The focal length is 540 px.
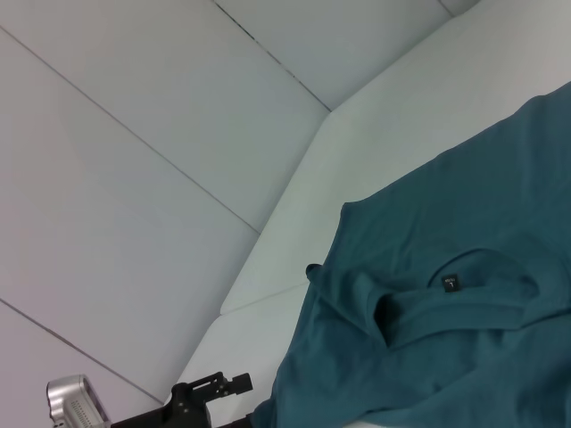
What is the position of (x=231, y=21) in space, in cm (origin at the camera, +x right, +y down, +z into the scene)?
(-13.8, -44.4, 124.3)

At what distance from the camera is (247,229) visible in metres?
1.160

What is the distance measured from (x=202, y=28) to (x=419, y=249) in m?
0.831

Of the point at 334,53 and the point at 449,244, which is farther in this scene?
the point at 334,53

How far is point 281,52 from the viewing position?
1.263 metres

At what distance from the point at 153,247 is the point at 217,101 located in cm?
35.8

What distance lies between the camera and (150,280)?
1025 millimetres

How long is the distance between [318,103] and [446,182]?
2.456 ft

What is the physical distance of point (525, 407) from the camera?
35.3 cm

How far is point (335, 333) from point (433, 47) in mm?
643

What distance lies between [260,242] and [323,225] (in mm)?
269

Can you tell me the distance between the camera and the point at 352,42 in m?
1.170

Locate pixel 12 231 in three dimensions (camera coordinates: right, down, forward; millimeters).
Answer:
(-469, 26, 915)

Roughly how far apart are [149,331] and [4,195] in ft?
1.123

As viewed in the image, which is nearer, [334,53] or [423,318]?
[423,318]

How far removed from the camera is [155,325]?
3.324 feet

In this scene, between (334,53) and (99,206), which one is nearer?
(99,206)

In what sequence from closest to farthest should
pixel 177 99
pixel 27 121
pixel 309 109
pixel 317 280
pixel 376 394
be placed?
1. pixel 376 394
2. pixel 317 280
3. pixel 27 121
4. pixel 177 99
5. pixel 309 109

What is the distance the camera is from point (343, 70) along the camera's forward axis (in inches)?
48.67

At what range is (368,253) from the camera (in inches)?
26.47

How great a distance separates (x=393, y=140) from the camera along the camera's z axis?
878mm

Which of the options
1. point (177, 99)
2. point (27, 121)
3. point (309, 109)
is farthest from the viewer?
point (309, 109)

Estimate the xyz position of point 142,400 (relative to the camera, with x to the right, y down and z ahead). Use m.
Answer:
(-0.267, 0.331, 0.974)
